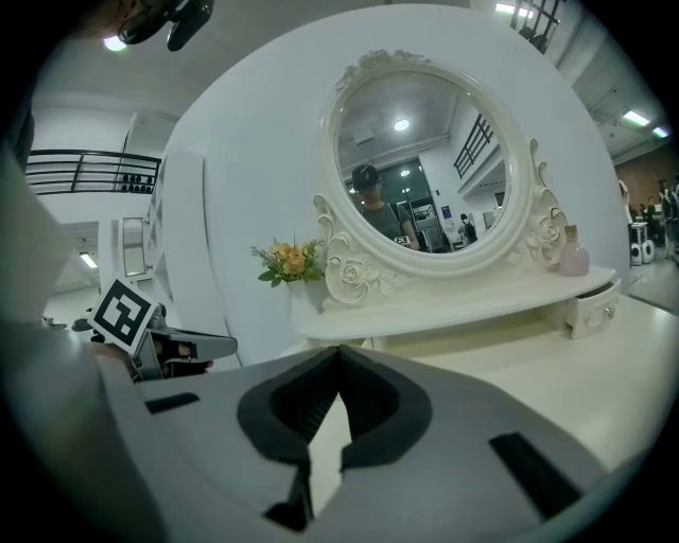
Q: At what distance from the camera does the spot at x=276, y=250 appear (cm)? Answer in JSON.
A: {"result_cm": 39.6}
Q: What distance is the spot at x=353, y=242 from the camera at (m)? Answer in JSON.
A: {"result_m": 0.391}
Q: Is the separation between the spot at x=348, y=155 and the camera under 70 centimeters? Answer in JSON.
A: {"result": true}
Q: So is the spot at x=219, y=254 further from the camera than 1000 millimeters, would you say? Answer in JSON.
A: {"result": false}
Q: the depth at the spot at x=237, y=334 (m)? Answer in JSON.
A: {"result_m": 0.754}
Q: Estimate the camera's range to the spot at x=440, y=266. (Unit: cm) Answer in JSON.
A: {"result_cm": 31.3}
